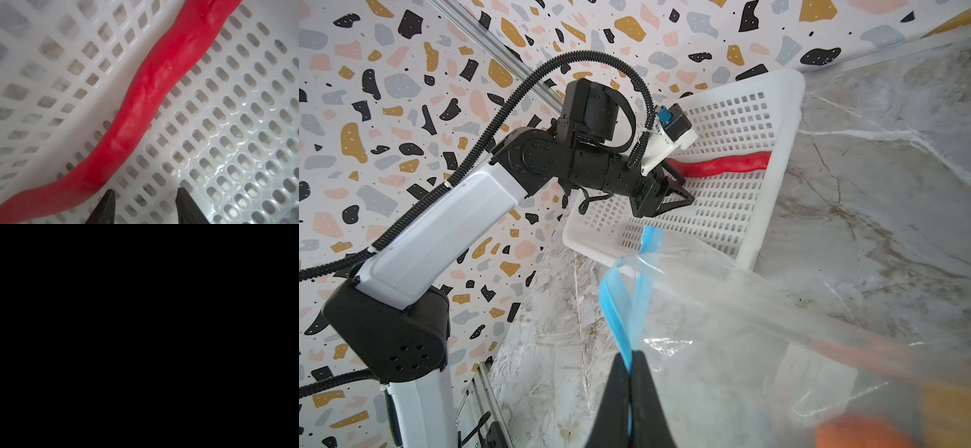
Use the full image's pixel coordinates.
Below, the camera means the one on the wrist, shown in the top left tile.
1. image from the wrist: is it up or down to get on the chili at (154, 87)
up
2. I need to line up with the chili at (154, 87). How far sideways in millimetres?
5 right
